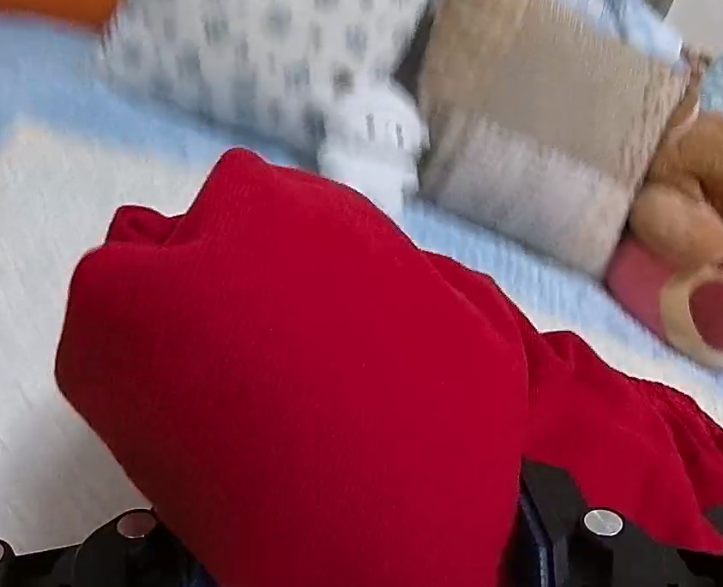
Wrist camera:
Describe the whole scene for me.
A gripper with dark jaws holds a red cloth item that fills much of the view. Behind it is a pale, bed-like surface in white and light blue. Cushions, a small white figure and a brown plush toy sit along the far side.

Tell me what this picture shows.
A bunched-up piece of red fabric is held up close to the camera, with cushions and soft toys behind it.

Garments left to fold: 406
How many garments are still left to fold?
There are 406 garments left to fold.

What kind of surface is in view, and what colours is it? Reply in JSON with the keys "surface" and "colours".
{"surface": "a soft fabric-covered surface, like a bed", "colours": ["white", "light blue"]}

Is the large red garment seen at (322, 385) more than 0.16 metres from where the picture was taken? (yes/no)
No

